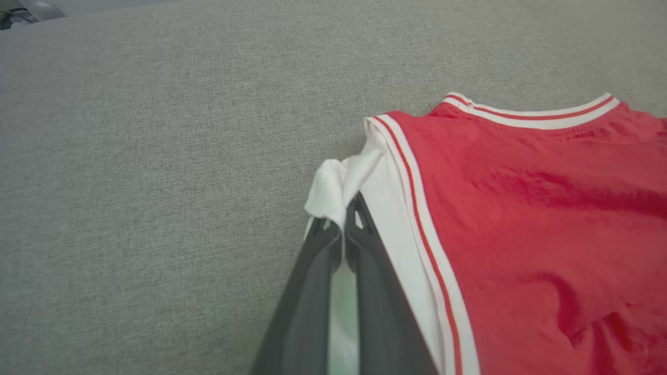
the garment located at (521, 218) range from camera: 16.5 centimeters
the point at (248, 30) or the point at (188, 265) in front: the point at (188, 265)
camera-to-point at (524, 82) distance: 21.6 centimeters
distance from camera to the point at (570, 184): 17.1 centimeters
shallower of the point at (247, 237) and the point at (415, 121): the point at (247, 237)
